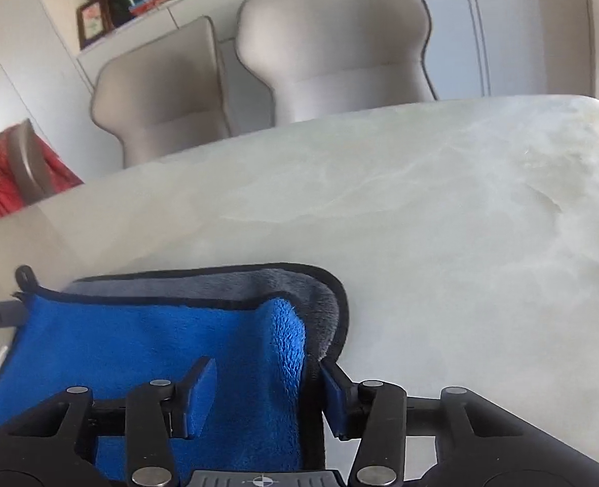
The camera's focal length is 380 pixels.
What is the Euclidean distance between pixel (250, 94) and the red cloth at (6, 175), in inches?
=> 32.3 inches
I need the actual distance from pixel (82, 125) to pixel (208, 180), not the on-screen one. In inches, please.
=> 49.2 inches
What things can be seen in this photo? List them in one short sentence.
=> There is a pale marbled table, a blue and grey cloth with dark edging, beige chairs, something red at the left, pale cabinets and a black gripper.
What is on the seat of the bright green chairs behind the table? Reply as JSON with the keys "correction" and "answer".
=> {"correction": "The chairs behind the table are beige or greyish, not bright green.", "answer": "The table hides their seats, so it can't be seen what is on them."}
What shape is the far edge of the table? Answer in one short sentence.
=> The far edge of the table is gently curved.
